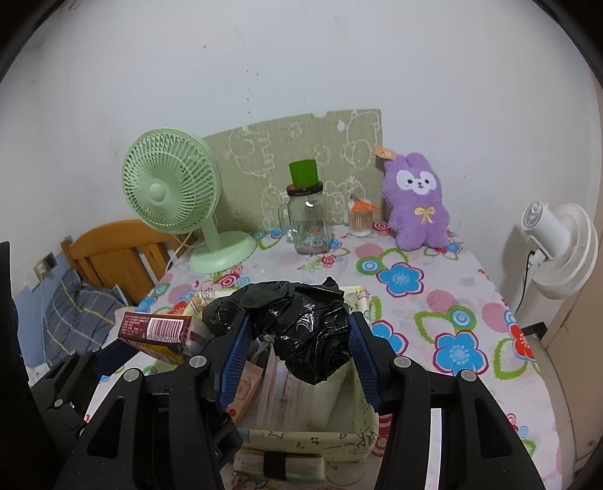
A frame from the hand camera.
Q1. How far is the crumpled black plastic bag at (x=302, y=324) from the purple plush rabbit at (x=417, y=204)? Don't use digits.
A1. Four hundred four millimetres.

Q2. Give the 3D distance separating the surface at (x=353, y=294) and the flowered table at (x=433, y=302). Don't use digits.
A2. One hundred seventy-five millimetres.

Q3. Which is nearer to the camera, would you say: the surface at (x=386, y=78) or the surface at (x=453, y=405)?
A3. The surface at (x=453, y=405).

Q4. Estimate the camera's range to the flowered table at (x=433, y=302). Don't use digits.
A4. Three hundred ten millimetres.

